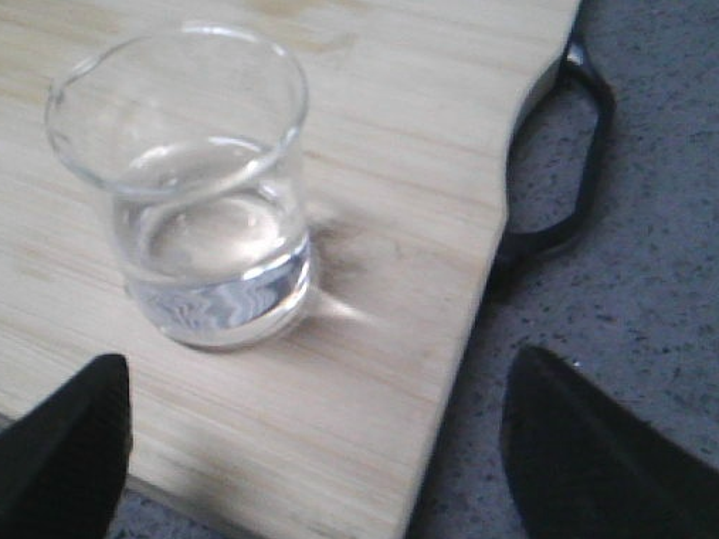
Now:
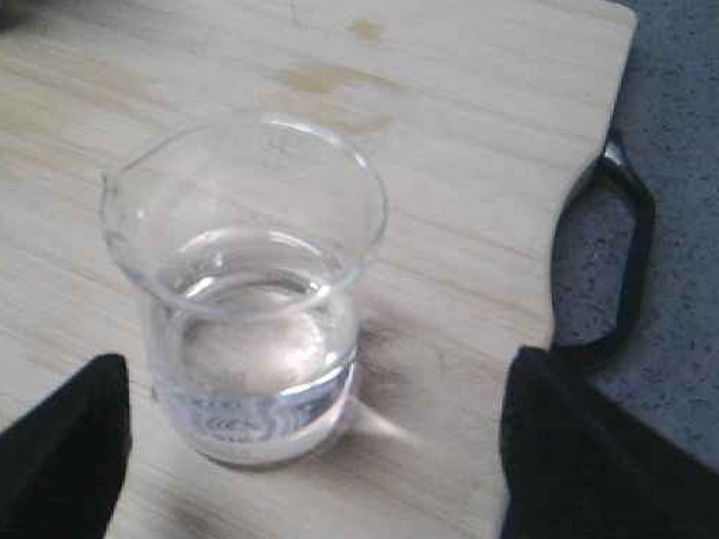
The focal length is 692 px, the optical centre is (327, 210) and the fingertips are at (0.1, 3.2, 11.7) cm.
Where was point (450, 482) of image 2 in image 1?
[403, 354]
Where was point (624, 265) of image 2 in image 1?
[585, 160]
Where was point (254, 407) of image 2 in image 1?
[212, 288]
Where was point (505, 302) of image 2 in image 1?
[461, 197]
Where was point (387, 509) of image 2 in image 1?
[344, 379]
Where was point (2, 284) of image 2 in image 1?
out of view
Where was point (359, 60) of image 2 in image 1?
out of view
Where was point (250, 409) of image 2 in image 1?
[208, 290]
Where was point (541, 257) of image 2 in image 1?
[497, 154]
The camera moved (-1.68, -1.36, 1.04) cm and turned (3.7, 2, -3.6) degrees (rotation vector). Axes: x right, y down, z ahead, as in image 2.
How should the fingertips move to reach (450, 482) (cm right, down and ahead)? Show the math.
Same point in image 1: (403, 354)
Lens distortion: small
With the camera's turn undone = (403, 354) rotated by (-3.7, -2, 3.6) degrees = (369, 405)
Disparity in x = 369 - 450 = -81 px
Pixels from centre = 369 - 327 = 42 px
Depth = (focal length * move right - pixels from centre * move ahead) / disparity = (692 * (-1.68) - 42 * 1.04) / (-81) = (-1162.56 - 43.68) / (-81) = -1206.24 / (-81) = 14.9 cm
Right of the camera = (x - centre x) * depth / focal length = (450 - 327) * 14.9 / 692 = 2.6 cm
Down from the camera = (y - centre y) * depth / focal length = (482 - 210) * 14.9 / 692 = 5.9 cm
Offset = (right, down, depth) - fingertips = (2.6, 5.9, 14.9) - (0.1, 3.2, 11.7) = (2.5, 2.7, 3.2) cm
Between the fingers? no
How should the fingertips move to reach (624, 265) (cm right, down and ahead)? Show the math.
Same point in image 1: (585, 160)
Lens distortion: small
With the camera's turn undone = (585, 160) rotated by (-3.7, -2, 3.6) degrees = (559, 220)
Disparity in x = 559 - 624 = -65 px
Pixels from centre = 559 - 327 = 232 px
Depth = (focal length * move right - pixels from centre * move ahead) / disparity = (692 * (-1.68) - 232 * 1.04) / (-65) = (-1162.56 - 241.28) / (-65) = -1403.84 / (-65) = 21.6 cm
Right of the camera = (x - centre x) * depth / focal length = (624 - 327) * 21.6 / 692 = 9.3 cm
Down from the camera = (y - centre y) * depth / focal length = (265 - 210) * 21.6 / 692 = 1.7 cm
Offset = (right, down, depth) - fingertips = (9.3, 1.7, 21.6) - (0.1, 3.2, 11.7) = (9.2, -1.5, 9.9) cm
Between the fingers? no
